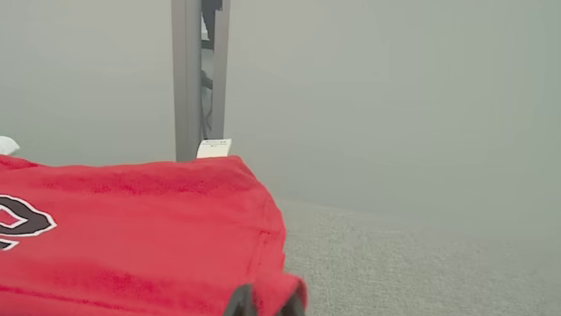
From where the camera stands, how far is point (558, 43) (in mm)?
567

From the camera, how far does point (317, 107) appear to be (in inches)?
24.37

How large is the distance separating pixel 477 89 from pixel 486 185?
134 millimetres

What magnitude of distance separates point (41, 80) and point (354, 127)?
0.429 meters

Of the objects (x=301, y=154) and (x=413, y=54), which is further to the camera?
(x=301, y=154)

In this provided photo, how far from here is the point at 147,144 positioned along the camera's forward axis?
0.653 metres

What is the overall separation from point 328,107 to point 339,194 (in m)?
0.127

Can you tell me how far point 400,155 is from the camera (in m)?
0.631

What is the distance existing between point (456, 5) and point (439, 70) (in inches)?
2.76

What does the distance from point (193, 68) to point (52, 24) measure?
0.184 m

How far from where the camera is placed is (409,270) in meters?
0.286

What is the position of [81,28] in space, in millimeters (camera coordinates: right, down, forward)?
(-253, -162, 600)

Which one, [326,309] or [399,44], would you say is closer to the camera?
[326,309]

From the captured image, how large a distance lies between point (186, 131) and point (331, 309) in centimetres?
45.6

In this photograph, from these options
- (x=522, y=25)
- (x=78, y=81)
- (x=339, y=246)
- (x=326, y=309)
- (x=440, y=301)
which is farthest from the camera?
(x=78, y=81)

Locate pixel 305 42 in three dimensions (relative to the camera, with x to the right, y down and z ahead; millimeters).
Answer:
(29, -138, 593)

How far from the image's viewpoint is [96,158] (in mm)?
662

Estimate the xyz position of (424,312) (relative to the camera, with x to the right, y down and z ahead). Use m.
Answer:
(0.082, 0.086, 0.245)

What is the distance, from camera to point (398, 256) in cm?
30.1

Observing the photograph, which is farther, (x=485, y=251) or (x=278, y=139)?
(x=278, y=139)

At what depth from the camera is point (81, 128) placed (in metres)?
0.648

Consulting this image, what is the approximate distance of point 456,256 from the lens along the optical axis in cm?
31.2

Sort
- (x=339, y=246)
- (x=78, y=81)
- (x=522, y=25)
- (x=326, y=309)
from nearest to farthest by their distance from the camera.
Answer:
1. (x=326, y=309)
2. (x=339, y=246)
3. (x=522, y=25)
4. (x=78, y=81)
